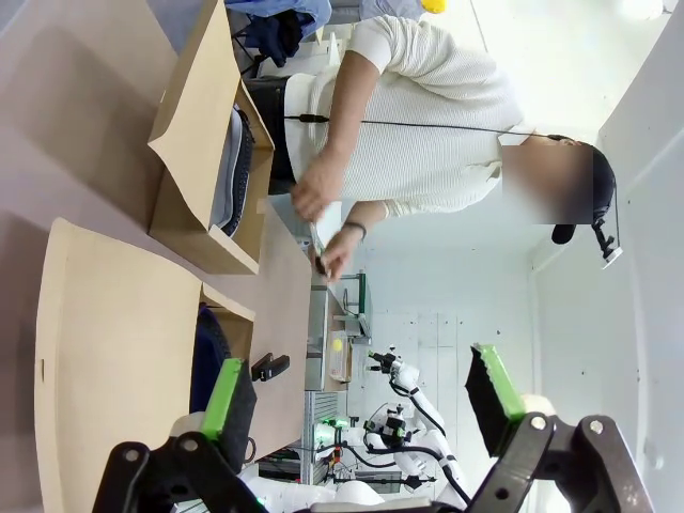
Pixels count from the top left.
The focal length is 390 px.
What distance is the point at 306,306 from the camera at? 122.4 centimetres.
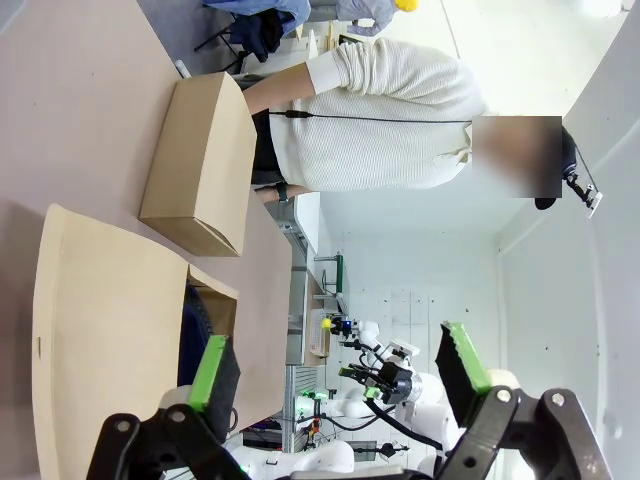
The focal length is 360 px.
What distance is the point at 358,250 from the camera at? 446.3 centimetres.
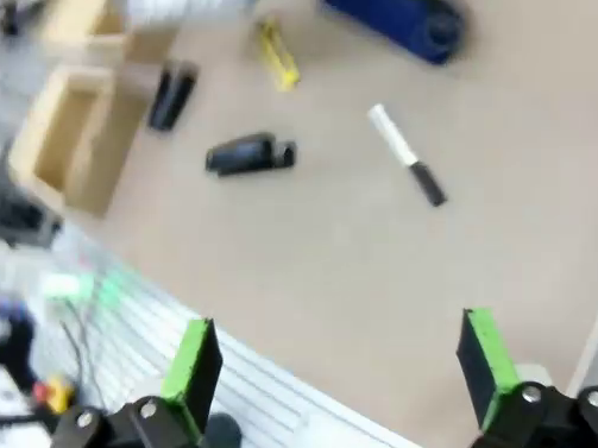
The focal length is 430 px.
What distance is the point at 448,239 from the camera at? 40.8 centimetres.
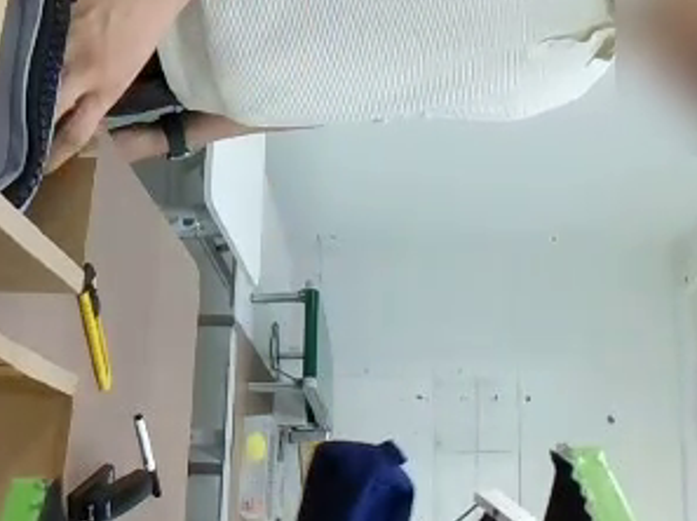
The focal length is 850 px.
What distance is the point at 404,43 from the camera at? 87.1 centimetres.
